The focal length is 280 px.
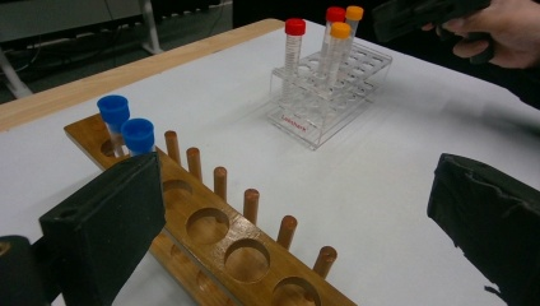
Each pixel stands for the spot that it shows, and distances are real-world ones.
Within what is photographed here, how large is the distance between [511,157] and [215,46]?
520 mm

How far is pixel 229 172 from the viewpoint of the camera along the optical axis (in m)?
0.294

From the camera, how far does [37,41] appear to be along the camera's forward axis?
5.471ft

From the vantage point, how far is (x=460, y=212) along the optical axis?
2.89 inches

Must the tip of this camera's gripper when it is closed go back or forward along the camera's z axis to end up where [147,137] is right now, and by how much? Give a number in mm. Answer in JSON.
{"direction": "forward", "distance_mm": 33}

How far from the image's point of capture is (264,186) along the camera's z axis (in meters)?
0.284

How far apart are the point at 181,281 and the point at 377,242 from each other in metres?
0.168

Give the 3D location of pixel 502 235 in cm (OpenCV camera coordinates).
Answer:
(5.3, 1.9, 6.3)

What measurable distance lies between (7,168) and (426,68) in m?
0.634

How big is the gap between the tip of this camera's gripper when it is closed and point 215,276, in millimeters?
64

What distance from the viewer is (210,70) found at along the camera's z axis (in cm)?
44.8

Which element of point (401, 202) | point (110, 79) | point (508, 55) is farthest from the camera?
point (110, 79)

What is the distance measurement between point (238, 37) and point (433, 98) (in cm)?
40.5

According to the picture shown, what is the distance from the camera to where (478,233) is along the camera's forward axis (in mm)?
69

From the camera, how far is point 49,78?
58.66 inches

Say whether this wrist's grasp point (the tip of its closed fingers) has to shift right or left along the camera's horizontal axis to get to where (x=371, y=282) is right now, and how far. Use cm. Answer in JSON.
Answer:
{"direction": "right", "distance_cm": 7.2}

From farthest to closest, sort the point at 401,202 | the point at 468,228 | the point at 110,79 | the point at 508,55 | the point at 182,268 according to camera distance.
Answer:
the point at 110,79
the point at 508,55
the point at 401,202
the point at 182,268
the point at 468,228

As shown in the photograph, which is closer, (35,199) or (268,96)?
(35,199)

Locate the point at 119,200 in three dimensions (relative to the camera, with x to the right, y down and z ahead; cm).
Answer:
(-3.5, 1.1, 6.5)

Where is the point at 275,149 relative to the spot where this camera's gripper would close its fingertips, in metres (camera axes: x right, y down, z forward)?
(-0.003, -0.012, 0.212)

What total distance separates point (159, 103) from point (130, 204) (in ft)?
1.094

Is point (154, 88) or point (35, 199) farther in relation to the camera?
point (154, 88)

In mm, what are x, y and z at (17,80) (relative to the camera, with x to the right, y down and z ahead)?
(-1204, -345, 1308)

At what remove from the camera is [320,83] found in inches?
12.09

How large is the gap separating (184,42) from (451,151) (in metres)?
1.972

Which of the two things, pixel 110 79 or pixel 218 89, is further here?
pixel 110 79

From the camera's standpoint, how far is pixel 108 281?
0.203ft
